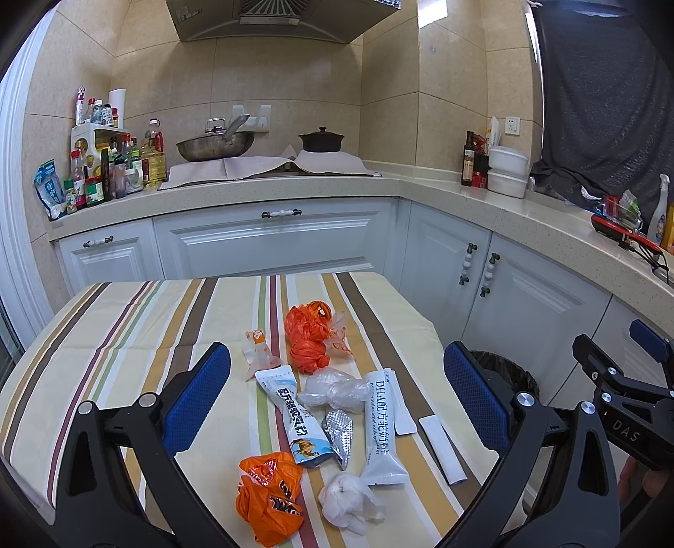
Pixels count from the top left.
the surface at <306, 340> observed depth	30.6 centimetres
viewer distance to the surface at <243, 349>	33.6 centimetres
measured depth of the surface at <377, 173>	87.7 centimetres
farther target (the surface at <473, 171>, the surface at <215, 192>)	the surface at <473, 171>
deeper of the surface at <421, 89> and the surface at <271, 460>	the surface at <421, 89>
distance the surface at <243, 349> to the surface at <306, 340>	10.1 centimetres
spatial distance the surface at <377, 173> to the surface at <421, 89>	41.2 centimetres
